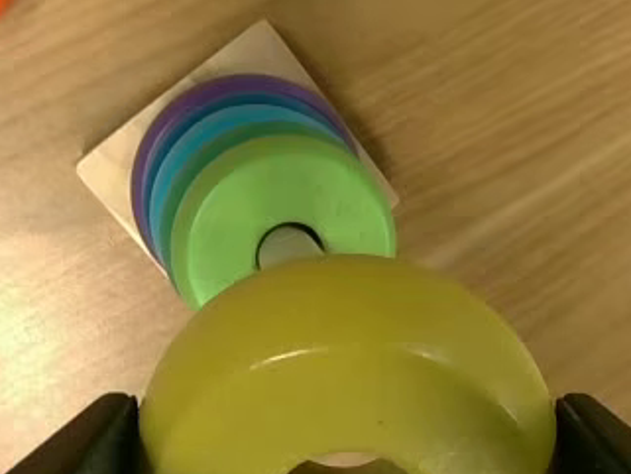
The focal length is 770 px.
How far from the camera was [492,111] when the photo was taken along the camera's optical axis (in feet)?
1.005

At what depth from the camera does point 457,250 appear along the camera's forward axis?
317 mm

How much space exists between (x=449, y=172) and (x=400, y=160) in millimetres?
21

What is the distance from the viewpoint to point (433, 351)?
0.252 feet

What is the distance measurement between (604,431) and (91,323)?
0.243 m

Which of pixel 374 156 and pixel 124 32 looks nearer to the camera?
pixel 124 32

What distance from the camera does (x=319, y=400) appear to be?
0.077 metres

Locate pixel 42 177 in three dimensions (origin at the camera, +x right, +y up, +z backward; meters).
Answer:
(-0.098, 0.022, -0.279)

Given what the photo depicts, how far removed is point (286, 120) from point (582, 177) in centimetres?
16.9

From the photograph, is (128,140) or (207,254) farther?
(128,140)

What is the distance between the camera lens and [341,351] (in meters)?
0.076

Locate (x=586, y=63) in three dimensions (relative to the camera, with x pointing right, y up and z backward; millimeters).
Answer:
(112, 71, -310)

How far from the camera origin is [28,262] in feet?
0.934

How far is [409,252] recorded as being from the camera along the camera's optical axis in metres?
0.313

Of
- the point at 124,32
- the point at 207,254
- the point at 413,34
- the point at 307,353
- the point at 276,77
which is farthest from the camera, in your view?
the point at 413,34

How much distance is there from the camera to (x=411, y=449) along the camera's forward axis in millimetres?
79

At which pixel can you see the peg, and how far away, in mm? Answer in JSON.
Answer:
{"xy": [289, 242], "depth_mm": 171}

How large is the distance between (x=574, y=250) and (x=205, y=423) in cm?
27.7
